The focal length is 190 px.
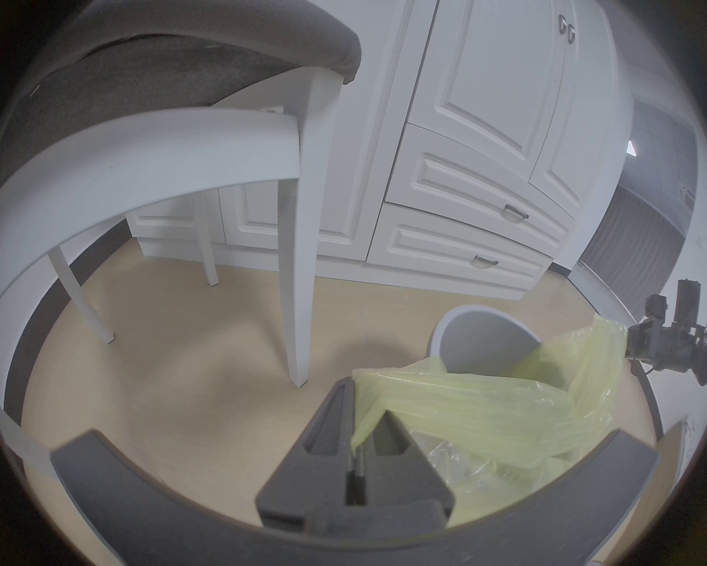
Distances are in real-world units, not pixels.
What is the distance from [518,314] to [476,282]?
0.294 metres

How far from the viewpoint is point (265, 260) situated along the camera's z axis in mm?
526

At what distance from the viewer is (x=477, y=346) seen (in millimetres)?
254

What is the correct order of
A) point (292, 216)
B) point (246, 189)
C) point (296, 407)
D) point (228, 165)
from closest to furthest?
1. point (228, 165)
2. point (292, 216)
3. point (296, 407)
4. point (246, 189)

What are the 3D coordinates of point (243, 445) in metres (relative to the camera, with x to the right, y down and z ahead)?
(-0.177, 0.260, 0.221)

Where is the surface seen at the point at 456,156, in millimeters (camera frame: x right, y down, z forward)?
(234, -291, 353)

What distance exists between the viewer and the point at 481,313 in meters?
0.226

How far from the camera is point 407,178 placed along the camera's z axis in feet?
1.285

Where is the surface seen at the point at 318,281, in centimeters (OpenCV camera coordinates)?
(-10.7, -0.8, 57.3)

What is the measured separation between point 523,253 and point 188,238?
3.624 ft

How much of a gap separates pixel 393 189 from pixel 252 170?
15.37 inches

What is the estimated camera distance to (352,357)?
398 mm

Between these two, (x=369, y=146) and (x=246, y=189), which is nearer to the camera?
(x=369, y=146)

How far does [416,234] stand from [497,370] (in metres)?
0.375

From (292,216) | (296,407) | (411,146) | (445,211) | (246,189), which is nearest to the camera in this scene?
(292,216)

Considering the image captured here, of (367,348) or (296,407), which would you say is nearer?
(296,407)

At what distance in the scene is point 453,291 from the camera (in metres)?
0.657

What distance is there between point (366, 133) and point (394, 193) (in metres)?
0.148

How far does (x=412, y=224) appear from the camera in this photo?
473 millimetres

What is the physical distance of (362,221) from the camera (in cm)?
46.2

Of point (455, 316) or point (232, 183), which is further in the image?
point (455, 316)

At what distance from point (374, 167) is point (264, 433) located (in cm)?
55.2

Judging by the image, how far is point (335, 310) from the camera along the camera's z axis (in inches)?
19.43
